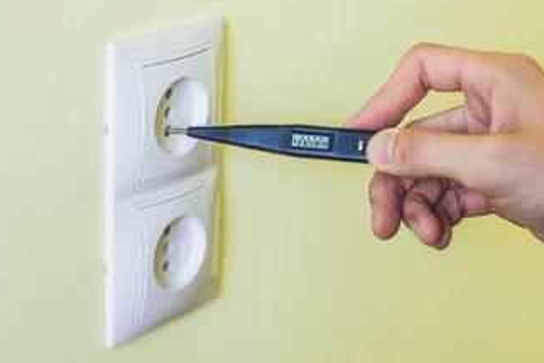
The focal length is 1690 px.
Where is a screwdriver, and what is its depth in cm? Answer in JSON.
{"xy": [286, 139], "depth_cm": 79.9}
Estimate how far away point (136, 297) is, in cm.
80.2
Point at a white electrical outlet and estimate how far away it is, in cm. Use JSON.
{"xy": [159, 178], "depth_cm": 79.6}
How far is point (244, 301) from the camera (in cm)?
87.9
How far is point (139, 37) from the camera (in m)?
0.767
